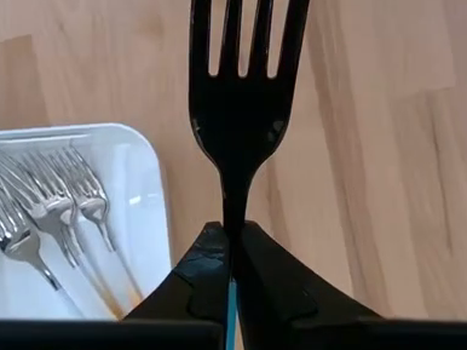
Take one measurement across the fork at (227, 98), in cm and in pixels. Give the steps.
True size ≈ 2.6 cm
Edge pixels: (189, 94), (290, 105)
Apparent size = √((290 − 189)² + (105 − 94)²) = 102 px
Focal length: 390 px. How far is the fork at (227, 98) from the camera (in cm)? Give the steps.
Depth = focal length × true size ÷ apparent size = 390 × 2.6 ÷ 102 = 9.9 cm
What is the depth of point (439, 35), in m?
0.255
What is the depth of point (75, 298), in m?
0.276
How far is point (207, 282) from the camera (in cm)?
7.1
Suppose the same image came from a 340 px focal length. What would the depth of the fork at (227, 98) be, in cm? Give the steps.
Depth = focal length × true size ÷ apparent size = 340 × 2.6 ÷ 102 = 8.7 cm
